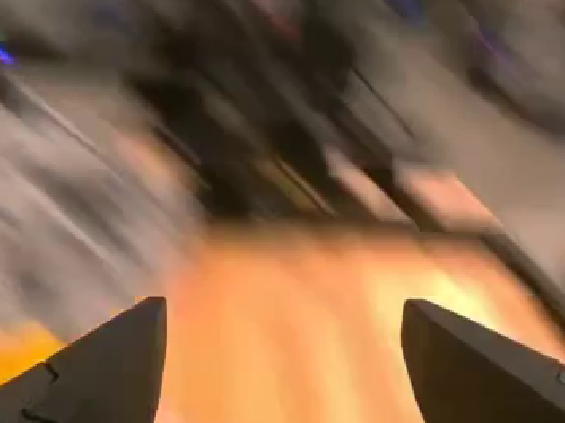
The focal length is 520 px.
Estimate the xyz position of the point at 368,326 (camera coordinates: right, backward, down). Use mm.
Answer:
(86, -525, 117)

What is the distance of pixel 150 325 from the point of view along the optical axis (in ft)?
0.288

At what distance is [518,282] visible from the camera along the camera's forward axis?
66.3 cm

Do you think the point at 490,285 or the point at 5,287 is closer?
the point at 5,287

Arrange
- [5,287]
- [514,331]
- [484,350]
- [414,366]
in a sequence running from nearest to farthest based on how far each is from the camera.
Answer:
[484,350] → [414,366] → [5,287] → [514,331]

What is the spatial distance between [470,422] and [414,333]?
2.3cm

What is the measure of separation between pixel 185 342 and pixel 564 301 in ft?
1.489

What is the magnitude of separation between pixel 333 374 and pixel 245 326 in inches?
3.59

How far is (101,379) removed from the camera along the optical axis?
6.6 centimetres

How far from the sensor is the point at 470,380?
84 mm

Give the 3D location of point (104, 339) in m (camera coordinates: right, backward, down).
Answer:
(-0.028, -0.080, 0.020)

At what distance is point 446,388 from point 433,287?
0.546 meters

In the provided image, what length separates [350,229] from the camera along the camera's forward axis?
0.672m

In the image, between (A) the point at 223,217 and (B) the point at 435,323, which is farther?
(A) the point at 223,217

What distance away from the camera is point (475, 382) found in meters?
0.083

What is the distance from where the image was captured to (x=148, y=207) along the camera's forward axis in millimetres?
500

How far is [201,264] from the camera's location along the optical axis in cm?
54.8

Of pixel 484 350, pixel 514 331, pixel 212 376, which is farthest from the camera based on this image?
pixel 514 331

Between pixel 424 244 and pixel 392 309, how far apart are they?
15.6 cm

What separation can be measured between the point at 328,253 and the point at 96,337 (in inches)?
21.65

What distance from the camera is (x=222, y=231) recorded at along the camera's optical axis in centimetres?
61.1

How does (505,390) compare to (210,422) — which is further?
(210,422)

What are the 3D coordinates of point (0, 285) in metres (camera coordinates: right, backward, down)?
(-0.210, -0.368, 0.055)
